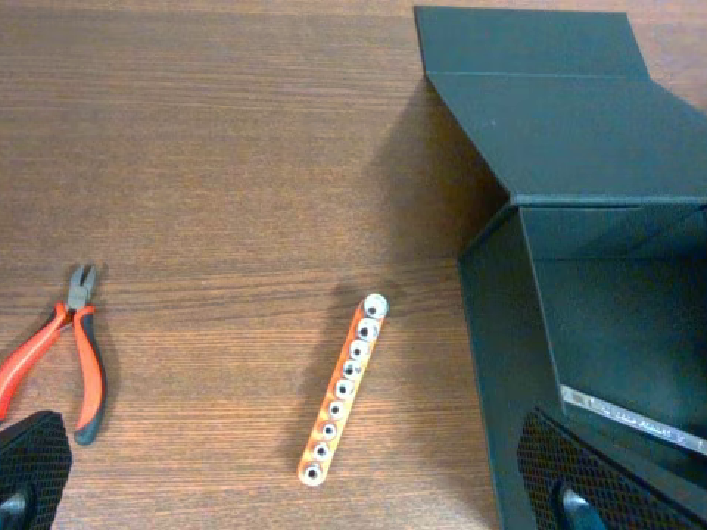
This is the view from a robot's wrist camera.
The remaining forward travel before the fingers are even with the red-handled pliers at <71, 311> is 18.3 centimeters.
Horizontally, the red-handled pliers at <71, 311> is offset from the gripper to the left.
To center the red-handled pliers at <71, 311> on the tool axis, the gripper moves 14.1 centimeters to the left and 8.4 centimeters down.
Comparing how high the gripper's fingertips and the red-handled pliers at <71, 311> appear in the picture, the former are lower.
